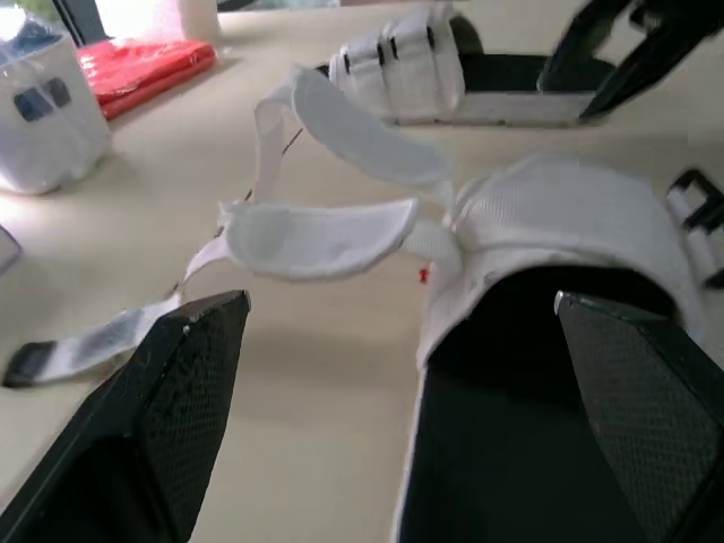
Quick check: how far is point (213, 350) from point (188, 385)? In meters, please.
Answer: 0.01 meters
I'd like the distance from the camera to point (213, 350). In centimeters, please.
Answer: 8 centimeters
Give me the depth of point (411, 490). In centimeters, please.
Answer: 14 centimeters
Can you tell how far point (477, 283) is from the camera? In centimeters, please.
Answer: 15 centimeters
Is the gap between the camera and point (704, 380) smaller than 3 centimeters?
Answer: no
